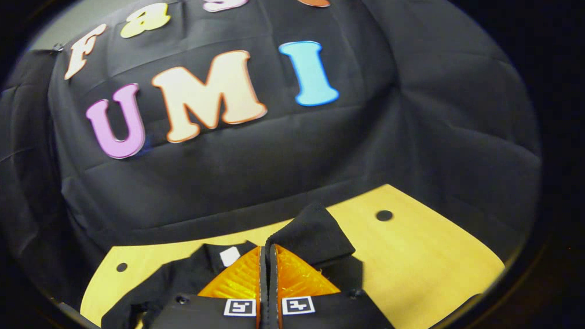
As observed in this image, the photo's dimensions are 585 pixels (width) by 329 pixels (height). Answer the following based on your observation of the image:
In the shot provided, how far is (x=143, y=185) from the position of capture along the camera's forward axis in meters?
0.54

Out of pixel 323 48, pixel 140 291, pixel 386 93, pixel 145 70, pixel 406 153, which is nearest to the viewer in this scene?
pixel 140 291

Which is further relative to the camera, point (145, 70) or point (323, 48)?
point (323, 48)

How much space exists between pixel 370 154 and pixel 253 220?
1.952 ft

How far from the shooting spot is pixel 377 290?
26.0 centimetres

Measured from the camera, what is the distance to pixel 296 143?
683 millimetres

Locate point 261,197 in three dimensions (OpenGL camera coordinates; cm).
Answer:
(-11.4, -14.0, -70.1)

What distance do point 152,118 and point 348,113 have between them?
2.355ft

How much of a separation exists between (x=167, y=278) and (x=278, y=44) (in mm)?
888

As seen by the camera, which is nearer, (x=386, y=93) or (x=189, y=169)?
(x=189, y=169)

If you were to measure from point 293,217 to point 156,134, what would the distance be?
650 mm

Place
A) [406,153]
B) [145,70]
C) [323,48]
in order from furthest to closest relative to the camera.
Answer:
[406,153], [323,48], [145,70]

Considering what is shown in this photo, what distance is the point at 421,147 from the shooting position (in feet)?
2.55

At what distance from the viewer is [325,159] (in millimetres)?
740

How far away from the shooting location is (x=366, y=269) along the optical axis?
0.32 meters

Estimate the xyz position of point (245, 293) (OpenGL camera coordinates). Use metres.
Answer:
(-0.020, -0.070, -0.070)

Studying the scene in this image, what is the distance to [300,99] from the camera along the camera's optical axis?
2.112 feet

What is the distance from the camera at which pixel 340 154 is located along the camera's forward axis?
760mm

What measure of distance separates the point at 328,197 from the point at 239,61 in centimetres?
69.1

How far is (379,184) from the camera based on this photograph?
2.850 feet

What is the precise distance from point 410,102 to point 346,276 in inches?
33.31

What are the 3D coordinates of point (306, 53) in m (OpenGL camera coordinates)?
(0.070, 0.470, -0.605)

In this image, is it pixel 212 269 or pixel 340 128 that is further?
pixel 340 128
